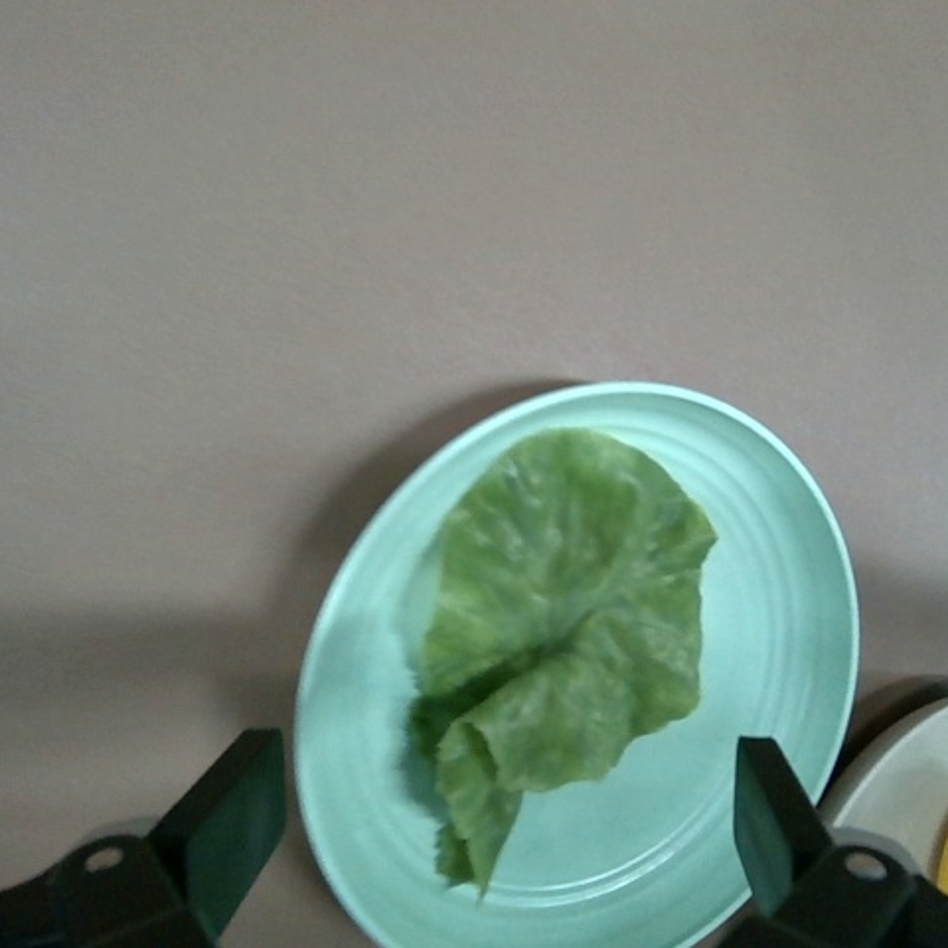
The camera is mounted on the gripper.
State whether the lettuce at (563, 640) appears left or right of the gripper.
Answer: Right.
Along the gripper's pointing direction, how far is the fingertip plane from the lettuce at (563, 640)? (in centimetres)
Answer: 7.6 centimetres.
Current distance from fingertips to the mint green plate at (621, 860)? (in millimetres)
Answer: 133 millimetres.
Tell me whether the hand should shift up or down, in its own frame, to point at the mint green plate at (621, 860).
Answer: Down.
